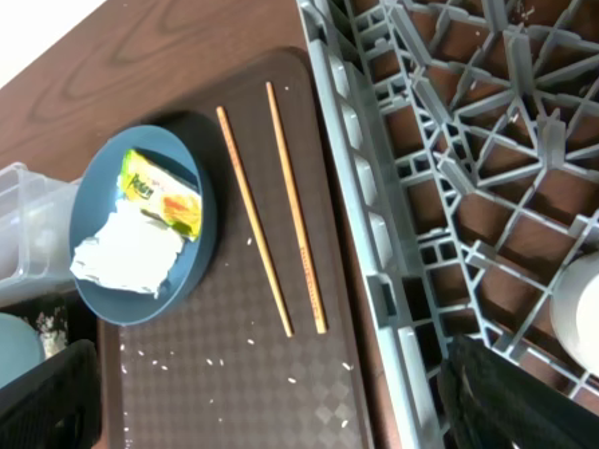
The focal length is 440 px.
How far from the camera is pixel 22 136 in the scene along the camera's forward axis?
25.56 inches

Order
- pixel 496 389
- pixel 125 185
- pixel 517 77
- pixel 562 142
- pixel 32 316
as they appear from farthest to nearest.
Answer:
1. pixel 32 316
2. pixel 125 185
3. pixel 517 77
4. pixel 562 142
5. pixel 496 389

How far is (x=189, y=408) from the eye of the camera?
418 millimetres

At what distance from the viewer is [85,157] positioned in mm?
560

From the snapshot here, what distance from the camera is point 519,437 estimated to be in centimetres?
7.3

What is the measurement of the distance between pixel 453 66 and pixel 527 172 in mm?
94

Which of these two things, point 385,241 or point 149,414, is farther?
point 149,414

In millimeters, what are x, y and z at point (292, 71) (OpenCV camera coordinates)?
(-7, -144, 407)

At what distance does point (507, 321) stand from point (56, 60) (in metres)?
0.68

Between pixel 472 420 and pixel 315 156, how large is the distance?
12.38 inches

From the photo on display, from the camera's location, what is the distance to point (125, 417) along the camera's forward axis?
0.46m

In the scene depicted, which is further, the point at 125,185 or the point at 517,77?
the point at 125,185

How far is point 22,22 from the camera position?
58.6 cm

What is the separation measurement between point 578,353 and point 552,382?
0.10m

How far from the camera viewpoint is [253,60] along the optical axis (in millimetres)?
428

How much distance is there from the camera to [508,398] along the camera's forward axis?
75mm

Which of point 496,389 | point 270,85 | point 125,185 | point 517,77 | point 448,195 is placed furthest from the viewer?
point 125,185

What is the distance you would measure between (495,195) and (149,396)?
37.8cm

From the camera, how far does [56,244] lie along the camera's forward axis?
1.533ft

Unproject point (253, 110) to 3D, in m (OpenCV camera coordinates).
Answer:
(-0.046, -0.113, 0.426)

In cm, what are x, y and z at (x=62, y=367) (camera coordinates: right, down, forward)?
(-4.2, 2.6, 7.5)

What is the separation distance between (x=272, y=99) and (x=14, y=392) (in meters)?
0.38

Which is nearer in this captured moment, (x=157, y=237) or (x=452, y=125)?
(x=452, y=125)
